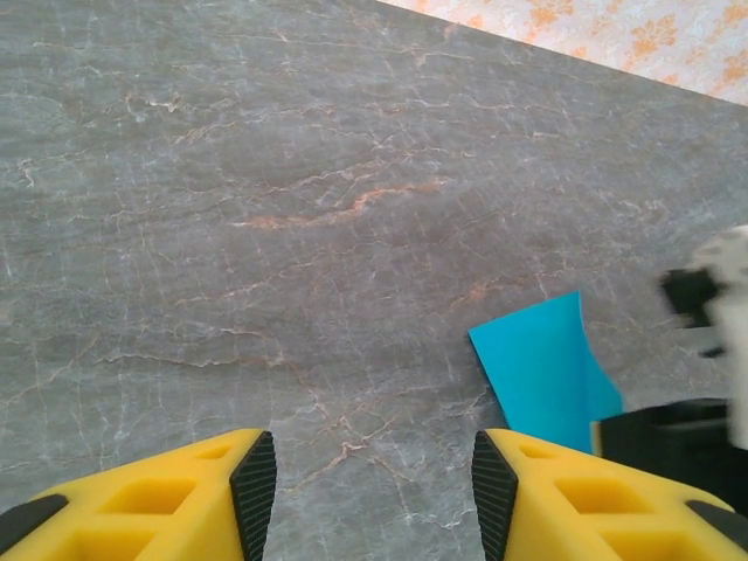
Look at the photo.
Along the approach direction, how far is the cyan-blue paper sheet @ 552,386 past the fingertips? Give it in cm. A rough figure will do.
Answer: About 19 cm.
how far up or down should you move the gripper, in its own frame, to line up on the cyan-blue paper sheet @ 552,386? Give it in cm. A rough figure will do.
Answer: It's 14 cm down.
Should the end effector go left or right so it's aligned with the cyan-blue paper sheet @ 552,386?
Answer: Right, I think.
